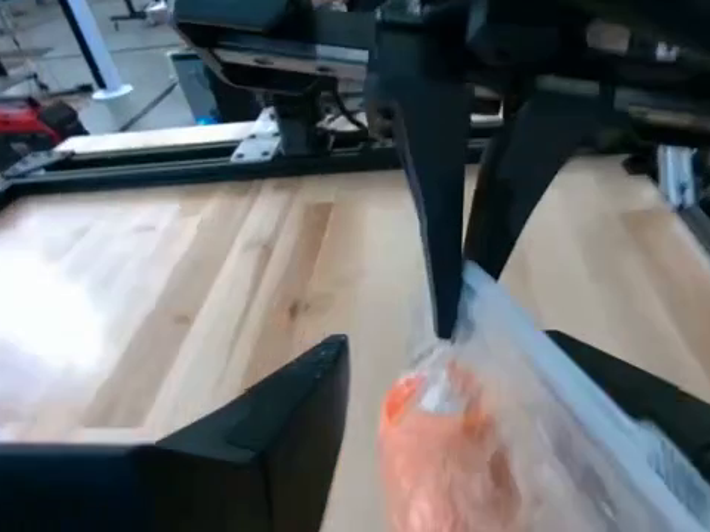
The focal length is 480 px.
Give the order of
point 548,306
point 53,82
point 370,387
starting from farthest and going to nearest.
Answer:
point 53,82 → point 548,306 → point 370,387

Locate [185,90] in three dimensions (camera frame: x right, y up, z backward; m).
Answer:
(-0.833, 0.869, -2.449)

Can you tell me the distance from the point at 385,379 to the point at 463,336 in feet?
0.605

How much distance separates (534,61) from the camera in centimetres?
12.8

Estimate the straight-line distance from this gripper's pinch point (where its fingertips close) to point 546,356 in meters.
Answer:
0.024

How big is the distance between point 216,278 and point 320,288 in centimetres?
9.9

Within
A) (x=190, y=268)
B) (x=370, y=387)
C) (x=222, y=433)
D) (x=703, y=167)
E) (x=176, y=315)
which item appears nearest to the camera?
(x=222, y=433)

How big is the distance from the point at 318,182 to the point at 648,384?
0.498 meters

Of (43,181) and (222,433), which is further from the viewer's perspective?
(43,181)

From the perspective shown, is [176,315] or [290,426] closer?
[290,426]

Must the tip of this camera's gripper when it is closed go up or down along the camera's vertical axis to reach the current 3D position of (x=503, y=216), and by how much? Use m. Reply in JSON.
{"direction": "up", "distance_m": 0.035}

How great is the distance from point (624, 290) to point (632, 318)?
30mm

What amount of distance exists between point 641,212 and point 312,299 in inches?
12.02

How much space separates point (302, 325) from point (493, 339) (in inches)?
10.30

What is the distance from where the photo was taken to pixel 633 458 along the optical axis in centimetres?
6.6

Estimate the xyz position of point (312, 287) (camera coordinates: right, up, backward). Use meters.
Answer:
(-0.034, -0.018, -0.404)

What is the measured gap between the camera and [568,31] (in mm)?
122

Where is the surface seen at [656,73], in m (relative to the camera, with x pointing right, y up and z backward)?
(0.084, 0.054, -0.126)

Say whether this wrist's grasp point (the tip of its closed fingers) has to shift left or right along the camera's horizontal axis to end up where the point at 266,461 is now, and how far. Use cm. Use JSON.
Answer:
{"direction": "left", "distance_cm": 3.0}

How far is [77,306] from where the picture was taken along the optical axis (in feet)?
1.424

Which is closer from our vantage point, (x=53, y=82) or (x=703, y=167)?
(x=703, y=167)

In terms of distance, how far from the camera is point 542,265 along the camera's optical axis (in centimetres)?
38.2

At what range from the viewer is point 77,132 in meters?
2.540

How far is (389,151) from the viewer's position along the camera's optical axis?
0.539 m

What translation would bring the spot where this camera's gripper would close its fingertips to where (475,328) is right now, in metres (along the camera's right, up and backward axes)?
(0.015, 0.002, -0.027)

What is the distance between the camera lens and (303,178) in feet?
1.850

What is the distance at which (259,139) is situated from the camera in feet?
1.976
